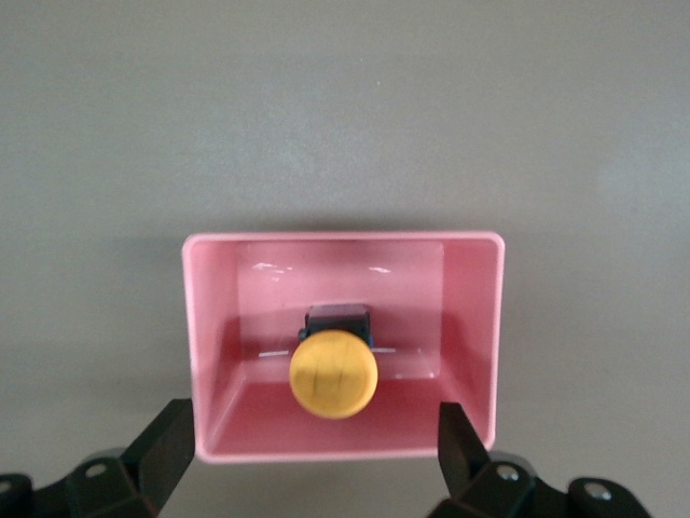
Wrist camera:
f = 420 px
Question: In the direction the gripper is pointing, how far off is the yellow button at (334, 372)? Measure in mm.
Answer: The approach-axis offset between the TCP and the yellow button at (334, 372) is 16 mm.

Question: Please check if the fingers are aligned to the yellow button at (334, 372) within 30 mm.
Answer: Yep.

